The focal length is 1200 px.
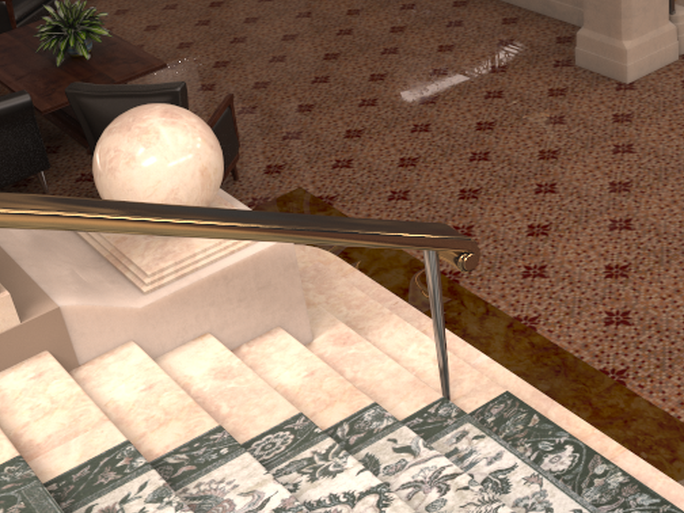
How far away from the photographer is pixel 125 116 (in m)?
4.57

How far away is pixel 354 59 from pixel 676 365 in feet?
12.7

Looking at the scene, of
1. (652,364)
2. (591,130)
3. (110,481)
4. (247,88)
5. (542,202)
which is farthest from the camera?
(247,88)

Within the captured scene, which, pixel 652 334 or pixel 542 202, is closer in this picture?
pixel 652 334

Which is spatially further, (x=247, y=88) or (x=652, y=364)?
(x=247, y=88)

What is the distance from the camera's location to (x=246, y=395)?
423 cm

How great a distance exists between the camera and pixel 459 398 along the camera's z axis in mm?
4717

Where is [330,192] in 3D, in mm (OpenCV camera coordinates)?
(-62, -353, 6595)

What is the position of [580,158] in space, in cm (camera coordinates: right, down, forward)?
(130, -53, 651)

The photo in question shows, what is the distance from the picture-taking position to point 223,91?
26.1 ft

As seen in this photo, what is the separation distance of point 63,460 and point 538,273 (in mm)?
2697

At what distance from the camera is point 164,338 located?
14.8 feet

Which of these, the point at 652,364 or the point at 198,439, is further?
the point at 652,364

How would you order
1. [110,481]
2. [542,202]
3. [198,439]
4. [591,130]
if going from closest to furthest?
[110,481] < [198,439] < [542,202] < [591,130]

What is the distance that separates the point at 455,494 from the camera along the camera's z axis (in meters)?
3.85

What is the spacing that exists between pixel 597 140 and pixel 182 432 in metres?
3.56

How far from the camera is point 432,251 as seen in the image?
4.28 m

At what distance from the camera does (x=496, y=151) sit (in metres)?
6.71

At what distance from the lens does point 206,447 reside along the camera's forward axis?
3.84m

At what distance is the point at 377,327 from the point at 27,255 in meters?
1.52

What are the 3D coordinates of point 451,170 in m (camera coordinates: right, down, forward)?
(0.60, -0.47, 6.60)

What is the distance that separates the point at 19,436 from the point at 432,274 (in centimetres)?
154

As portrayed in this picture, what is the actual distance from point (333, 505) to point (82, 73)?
443 centimetres
